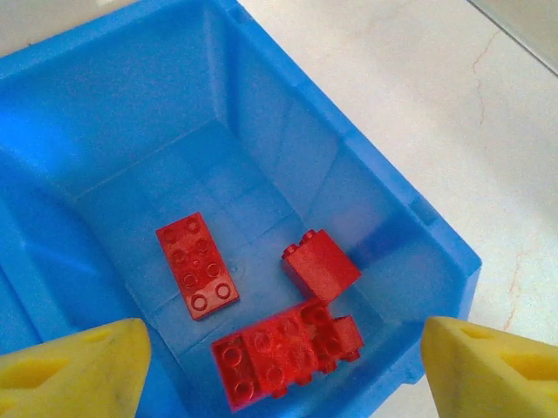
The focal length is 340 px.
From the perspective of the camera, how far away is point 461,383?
0.245 feet

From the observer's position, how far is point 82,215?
237 millimetres

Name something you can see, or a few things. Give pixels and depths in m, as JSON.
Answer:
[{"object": "tray", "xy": [410, 218], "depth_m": 0.150}]

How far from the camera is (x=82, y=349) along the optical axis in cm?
7.4

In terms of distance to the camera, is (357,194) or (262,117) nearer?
(357,194)

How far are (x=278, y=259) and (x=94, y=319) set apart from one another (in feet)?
0.411

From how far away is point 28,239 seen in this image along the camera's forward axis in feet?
0.438

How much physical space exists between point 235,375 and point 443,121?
0.871 feet

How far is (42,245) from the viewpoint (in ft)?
0.470

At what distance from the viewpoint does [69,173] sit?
0.715 feet

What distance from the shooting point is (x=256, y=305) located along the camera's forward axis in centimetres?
23.1

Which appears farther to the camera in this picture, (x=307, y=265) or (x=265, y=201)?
(x=265, y=201)

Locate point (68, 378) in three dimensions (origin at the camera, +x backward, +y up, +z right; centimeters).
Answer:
(-6.3, -3.2, -3.9)

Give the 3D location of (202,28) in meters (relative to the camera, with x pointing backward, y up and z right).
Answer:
(-0.191, 0.101, -0.043)

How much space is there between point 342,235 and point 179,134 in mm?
142

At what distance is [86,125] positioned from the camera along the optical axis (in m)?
0.198

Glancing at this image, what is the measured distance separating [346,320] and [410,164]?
0.150 metres

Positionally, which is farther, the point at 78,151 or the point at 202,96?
the point at 202,96
